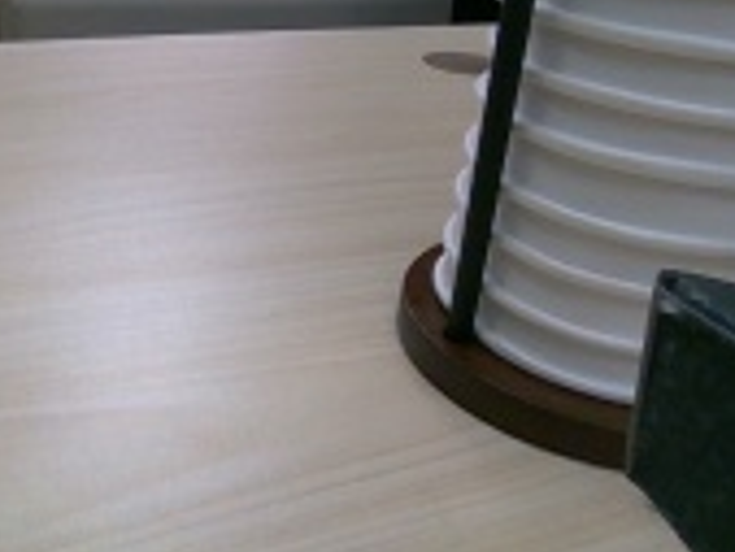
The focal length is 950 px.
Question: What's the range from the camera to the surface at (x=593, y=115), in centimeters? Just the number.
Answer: 21

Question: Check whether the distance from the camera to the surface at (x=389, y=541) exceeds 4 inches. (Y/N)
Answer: Y

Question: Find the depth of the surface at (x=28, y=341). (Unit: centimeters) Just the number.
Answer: 24

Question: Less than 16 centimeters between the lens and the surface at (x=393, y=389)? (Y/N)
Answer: N

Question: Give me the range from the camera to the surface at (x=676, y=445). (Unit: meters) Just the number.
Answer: 0.10

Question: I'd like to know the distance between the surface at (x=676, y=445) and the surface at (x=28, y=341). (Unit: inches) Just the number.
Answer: 7

